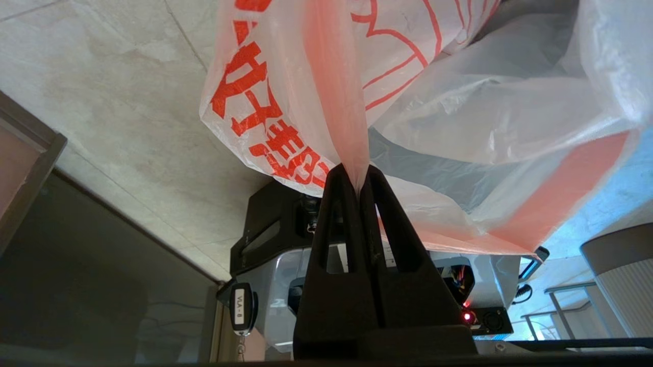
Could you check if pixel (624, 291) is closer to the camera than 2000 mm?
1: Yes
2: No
1: Yes
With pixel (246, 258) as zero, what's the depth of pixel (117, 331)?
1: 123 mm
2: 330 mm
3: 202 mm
3: 202 mm
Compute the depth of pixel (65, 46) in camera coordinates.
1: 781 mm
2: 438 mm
2: 438 mm
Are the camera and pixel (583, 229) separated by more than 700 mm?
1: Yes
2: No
1: Yes
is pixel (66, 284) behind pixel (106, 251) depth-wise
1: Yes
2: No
2: No
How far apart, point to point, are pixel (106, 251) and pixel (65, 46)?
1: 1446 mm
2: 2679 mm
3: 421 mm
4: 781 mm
3: 421 mm
